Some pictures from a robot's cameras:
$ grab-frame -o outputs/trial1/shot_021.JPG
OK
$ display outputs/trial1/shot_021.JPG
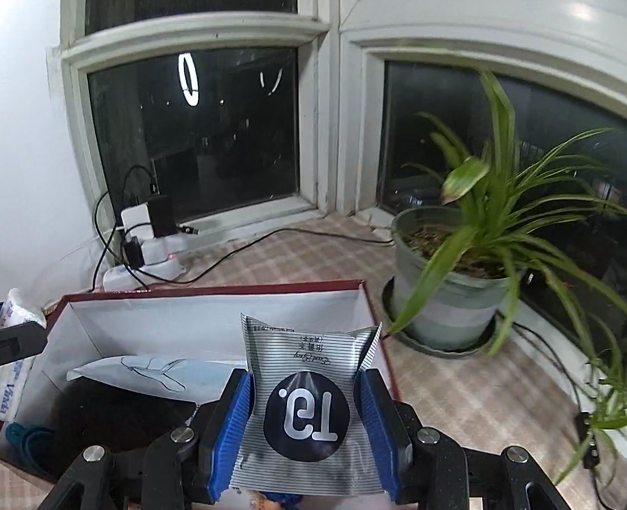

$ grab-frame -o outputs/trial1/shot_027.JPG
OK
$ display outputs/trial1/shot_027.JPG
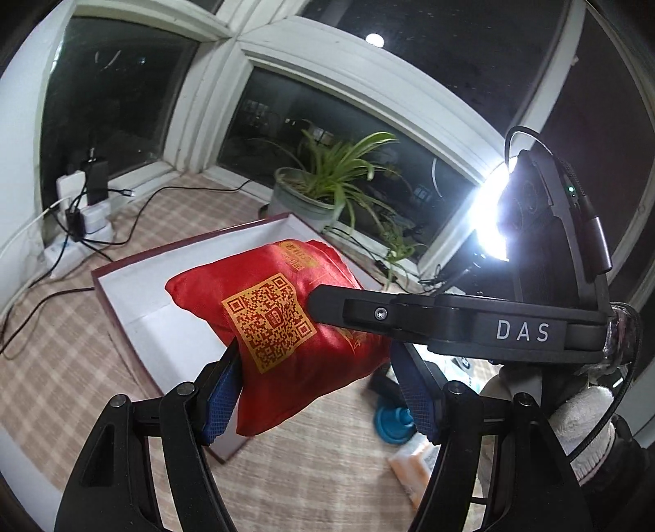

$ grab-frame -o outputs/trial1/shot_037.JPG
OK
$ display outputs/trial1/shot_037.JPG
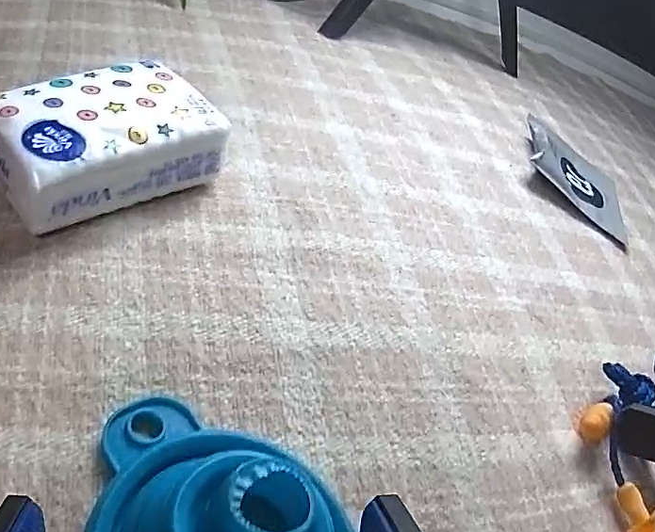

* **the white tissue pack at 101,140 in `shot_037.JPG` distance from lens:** 16.3cm
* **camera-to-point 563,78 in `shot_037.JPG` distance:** 50.6cm
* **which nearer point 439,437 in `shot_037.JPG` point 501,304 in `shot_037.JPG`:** point 439,437 in `shot_037.JPG`
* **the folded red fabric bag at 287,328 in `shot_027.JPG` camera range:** 11.1cm
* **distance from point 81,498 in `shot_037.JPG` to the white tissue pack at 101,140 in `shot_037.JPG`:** 10.4cm
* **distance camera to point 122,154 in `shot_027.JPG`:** 33.7cm
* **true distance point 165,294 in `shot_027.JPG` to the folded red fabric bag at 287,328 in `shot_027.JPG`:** 22.8cm
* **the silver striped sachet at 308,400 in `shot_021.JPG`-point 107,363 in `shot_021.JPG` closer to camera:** the silver striped sachet at 308,400 in `shot_021.JPG`
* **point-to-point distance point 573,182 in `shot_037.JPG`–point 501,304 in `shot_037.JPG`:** 14.3cm
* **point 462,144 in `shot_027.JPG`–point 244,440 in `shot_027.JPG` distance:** 64.6cm
